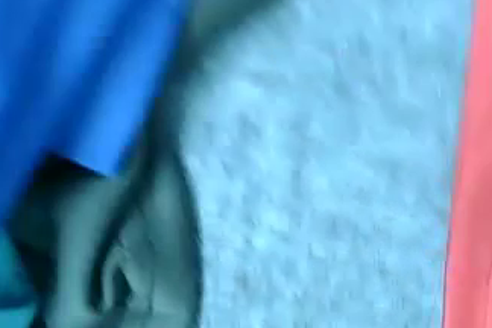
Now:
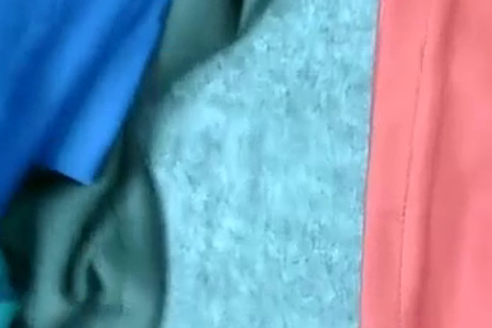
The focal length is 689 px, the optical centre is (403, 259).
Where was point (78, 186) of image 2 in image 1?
[100, 178]
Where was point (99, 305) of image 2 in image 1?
[128, 309]
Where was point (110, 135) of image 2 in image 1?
[133, 122]
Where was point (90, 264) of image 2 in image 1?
[116, 265]
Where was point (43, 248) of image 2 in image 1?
[62, 249]
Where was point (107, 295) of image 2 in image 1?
[135, 298]
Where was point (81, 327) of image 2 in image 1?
out of view
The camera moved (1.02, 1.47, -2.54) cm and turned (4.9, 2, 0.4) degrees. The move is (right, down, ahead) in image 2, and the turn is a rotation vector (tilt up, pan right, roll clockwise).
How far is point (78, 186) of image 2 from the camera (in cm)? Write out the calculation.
In image 1: (100, 178)
Lens distortion: small
With the camera's turn undone = (100, 178) rotated by (-4.9, -2, -0.4) degrees = (72, 239)
Shift in y = 239 - 186 = 53 px
Pixels from centre = 239 - 259 = -20 px
Depth = (focal length * move down - pixels from centre * move ahead) / shift = (689 * 1.47 - (-20) * (-2.54)) / 53 = (1012.83 - 50.8) / 53 = 962.03 / 53 = 18.2 cm
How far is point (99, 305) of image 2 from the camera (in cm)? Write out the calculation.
In image 1: (128, 309)
Lens distortion: small
With the camera's turn undone = (128, 309) rotated by (-4.9, -2, -0.4) degrees = (97, 372)
Shift in y = 372 - 305 = 67 px
Pixels from centre = 372 - 259 = 113 px
Depth = (focal length * move down - pixels from centre * move ahead) / shift = (689 * 1.47 - 113 * (-2.54)) / 67 = (1012.83 - (-287.02)) / 67 = 1299.85 / 67 = 19.4 cm
